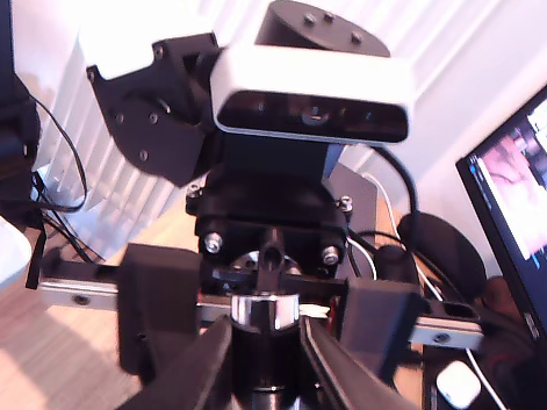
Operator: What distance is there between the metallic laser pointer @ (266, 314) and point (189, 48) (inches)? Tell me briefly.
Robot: About 7.4 in, straight-line.
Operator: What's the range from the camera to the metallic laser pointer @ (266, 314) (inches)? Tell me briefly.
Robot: Depth: 4.8 in.
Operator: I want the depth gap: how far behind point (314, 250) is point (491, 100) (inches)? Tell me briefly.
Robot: About 25.2 in.
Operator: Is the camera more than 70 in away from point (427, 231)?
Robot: no
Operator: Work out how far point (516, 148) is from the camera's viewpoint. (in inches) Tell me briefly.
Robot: Point (516, 148) sits about 31.3 in away.
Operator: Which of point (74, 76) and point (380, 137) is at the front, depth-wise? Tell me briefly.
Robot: Point (380, 137) is closest.
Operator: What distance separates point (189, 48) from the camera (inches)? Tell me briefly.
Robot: Maybe 10.7 in.
